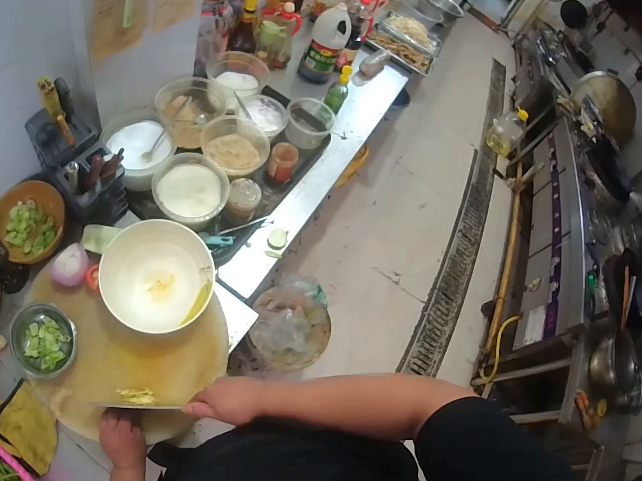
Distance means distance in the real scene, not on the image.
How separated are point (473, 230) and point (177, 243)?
208.2 centimetres

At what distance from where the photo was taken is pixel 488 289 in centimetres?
205.4

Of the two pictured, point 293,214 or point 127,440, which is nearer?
point 127,440

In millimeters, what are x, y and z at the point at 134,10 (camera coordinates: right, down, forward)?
(-338, -423, 480)

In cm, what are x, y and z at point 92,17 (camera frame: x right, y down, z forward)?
(-38.0, -37.4, 41.1)

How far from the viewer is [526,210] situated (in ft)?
8.098

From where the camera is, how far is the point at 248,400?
45.1 cm

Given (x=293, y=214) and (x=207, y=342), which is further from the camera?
(x=293, y=214)

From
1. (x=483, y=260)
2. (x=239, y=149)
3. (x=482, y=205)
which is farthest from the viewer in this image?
(x=482, y=205)

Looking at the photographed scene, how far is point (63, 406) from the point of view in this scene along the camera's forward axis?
1.520 ft

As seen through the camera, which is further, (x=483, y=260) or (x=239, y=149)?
(x=483, y=260)

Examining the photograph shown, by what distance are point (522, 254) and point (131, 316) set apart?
2488 mm

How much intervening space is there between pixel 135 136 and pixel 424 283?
1.636 m

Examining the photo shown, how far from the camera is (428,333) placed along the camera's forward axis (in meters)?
1.771

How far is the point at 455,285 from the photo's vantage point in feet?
6.488

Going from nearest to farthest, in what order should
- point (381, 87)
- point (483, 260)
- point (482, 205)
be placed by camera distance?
point (381, 87) < point (483, 260) < point (482, 205)

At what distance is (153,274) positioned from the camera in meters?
0.631

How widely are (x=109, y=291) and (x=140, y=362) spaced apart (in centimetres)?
14.8

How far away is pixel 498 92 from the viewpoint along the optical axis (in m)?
3.475

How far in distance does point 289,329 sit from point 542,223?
1592 millimetres

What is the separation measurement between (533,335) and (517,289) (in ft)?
2.981

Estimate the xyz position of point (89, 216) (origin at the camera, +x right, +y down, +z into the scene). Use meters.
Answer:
(-0.463, -0.038, 0.596)

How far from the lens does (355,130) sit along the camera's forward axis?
1049mm
